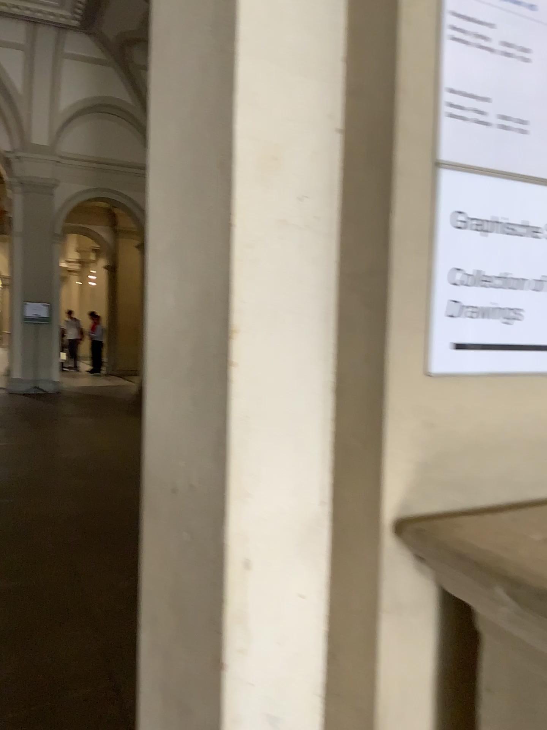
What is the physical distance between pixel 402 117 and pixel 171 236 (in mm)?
501

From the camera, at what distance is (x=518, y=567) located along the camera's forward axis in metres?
0.65

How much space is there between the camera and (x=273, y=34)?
0.91 meters

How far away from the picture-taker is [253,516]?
37.8 inches

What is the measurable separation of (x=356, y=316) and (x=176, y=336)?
1.25ft

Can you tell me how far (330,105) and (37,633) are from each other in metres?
2.47

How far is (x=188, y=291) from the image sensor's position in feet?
3.76

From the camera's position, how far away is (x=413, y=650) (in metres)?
0.93

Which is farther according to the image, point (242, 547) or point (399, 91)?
point (242, 547)

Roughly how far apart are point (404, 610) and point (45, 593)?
2.50 m

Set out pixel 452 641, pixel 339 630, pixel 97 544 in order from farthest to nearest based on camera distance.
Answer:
pixel 97 544 → pixel 339 630 → pixel 452 641

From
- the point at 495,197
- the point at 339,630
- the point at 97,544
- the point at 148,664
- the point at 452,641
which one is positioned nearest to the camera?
the point at 452,641

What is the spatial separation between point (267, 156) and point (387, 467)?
0.50 m

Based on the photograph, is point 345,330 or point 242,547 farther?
point 242,547

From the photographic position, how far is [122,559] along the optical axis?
132 inches

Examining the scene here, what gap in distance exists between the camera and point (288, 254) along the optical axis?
3.02 feet

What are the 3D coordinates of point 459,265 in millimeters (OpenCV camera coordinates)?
(272, -134, 887)

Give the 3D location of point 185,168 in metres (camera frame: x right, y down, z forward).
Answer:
(-0.17, -0.37, 1.20)

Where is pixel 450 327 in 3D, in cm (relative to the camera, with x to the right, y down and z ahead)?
(27, -4, 91)

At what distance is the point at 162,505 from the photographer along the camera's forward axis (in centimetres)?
115

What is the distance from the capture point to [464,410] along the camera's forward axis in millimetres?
910

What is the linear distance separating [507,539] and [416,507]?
142mm

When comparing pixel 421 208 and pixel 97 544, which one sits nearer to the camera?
pixel 421 208
